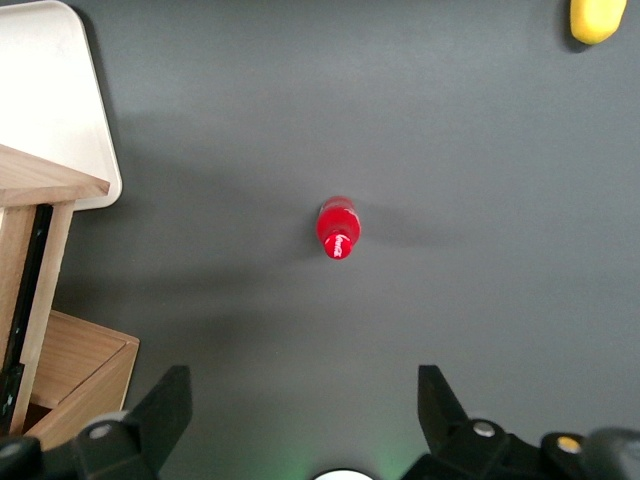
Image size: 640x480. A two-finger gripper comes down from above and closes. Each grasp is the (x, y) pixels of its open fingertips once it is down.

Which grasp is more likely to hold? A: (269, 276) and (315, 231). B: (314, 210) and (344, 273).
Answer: B

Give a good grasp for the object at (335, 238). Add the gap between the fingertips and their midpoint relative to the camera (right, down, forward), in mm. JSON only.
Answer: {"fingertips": [[314, 233], [362, 231]], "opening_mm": 50, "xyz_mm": [14, -8, 402]}

